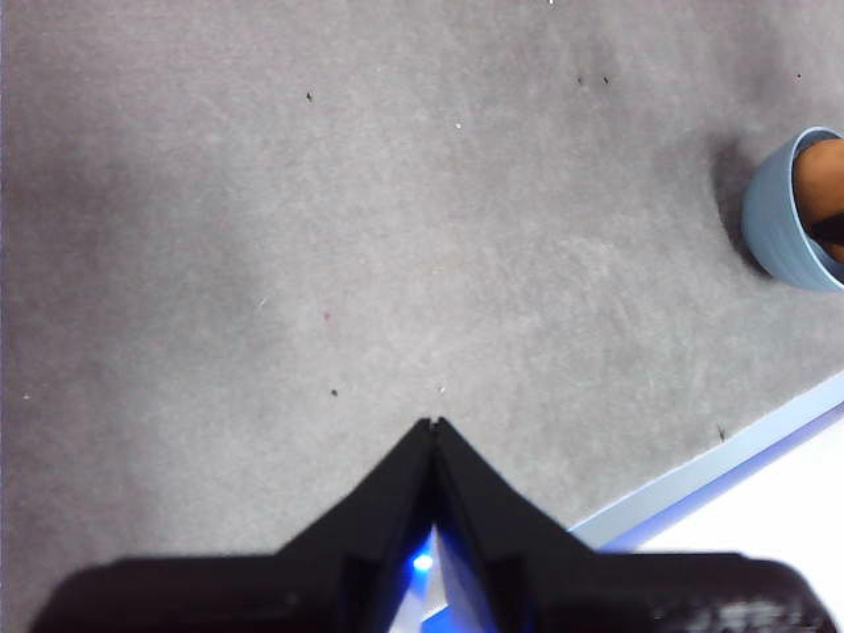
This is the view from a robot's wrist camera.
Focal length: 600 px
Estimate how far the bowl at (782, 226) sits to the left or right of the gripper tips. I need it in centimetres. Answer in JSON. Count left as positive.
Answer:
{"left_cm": -23.2}
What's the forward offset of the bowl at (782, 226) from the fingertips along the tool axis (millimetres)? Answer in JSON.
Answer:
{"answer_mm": 292}
